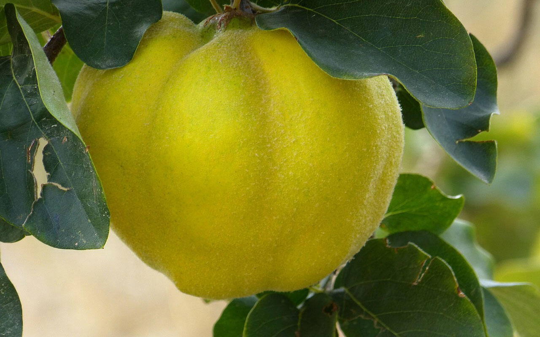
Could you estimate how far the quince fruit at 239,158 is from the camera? From the viewpoint of this photo, the quince fruit at 239,158 is 23.2 cm away.
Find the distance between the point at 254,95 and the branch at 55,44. Between the point at 254,95 and the branch at 55,44, the distance is 6.1 cm.
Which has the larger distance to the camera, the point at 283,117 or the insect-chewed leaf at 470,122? In this photo, of the point at 283,117 and the insect-chewed leaf at 470,122, the more distant one is the insect-chewed leaf at 470,122.
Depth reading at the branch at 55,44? Measured from the camera, the branch at 55,44 is 25.3 cm away.
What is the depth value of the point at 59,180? The point at 59,180 is at a depth of 22.2 cm.
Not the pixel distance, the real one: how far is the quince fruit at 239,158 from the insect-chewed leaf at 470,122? Straight-line distance, the quince fruit at 239,158 to the insect-chewed leaf at 470,122: 8.7 cm.
